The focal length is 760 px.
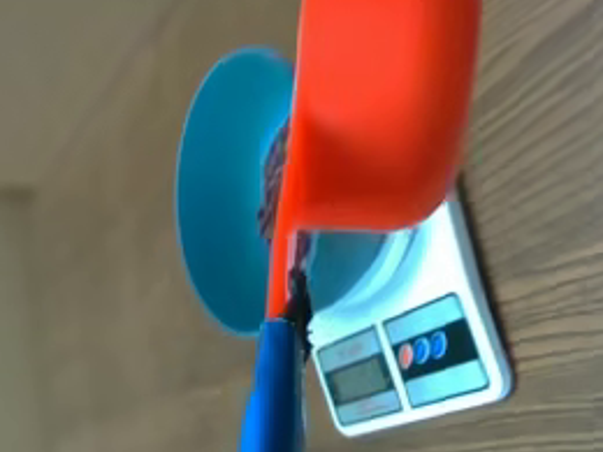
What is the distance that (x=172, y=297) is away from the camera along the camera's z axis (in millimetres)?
748

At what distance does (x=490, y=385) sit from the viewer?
39.8 cm

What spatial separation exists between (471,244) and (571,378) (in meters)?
0.10

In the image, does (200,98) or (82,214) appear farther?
(82,214)

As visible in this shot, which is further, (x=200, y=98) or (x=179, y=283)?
(x=179, y=283)

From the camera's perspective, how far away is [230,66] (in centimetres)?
45.1

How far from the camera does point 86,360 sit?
0.95 meters

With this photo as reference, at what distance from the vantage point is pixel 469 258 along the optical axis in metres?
0.41

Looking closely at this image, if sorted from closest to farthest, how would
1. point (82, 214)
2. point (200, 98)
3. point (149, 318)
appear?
point (200, 98)
point (149, 318)
point (82, 214)

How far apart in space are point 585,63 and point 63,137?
0.77 metres

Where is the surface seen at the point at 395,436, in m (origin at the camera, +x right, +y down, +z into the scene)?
(0.061, 0.137, 0.480)

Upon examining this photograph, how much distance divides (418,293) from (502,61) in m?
0.14

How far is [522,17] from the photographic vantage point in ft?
1.33

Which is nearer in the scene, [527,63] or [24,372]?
[527,63]

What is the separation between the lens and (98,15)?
0.75 meters

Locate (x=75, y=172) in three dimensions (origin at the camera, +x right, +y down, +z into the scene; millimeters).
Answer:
(-295, -68, 986)

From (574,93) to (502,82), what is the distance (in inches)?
1.85

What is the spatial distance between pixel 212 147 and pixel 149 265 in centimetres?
32.3

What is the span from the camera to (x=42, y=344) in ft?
3.67

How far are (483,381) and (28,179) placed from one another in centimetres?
87.7

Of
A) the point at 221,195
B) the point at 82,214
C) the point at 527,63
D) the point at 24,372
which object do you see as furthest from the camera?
the point at 24,372

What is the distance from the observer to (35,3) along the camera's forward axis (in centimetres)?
72.0

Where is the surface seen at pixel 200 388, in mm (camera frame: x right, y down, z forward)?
(-95, 153, 699)
